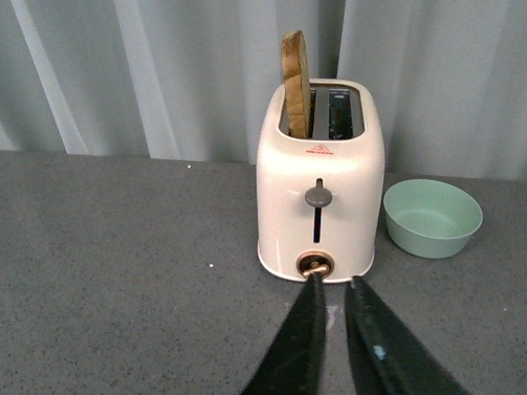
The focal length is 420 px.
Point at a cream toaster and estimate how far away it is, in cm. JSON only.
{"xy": [320, 181], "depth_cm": 38.2}
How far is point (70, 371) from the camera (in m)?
0.383
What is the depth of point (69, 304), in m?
0.450
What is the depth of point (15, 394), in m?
0.364
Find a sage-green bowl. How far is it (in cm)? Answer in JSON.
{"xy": [434, 218], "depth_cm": 57.7}
